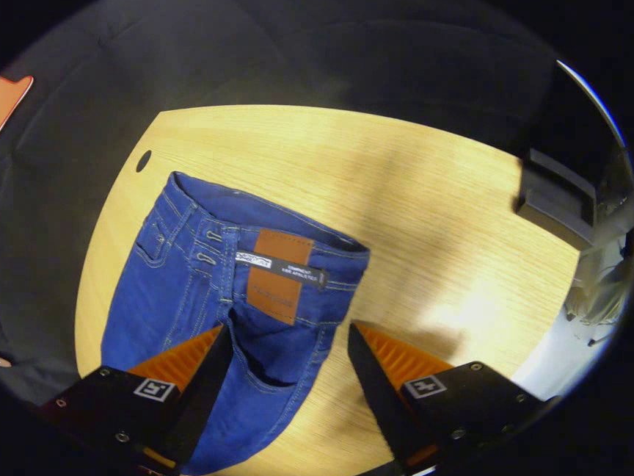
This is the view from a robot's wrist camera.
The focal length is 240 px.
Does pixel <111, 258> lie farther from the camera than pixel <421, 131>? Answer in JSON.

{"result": true}

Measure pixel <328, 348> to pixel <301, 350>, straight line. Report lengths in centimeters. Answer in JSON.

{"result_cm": 1.9}

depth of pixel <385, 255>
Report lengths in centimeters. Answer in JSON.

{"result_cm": 16.2}

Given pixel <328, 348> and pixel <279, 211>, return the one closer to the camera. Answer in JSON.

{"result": "pixel <328, 348>"}

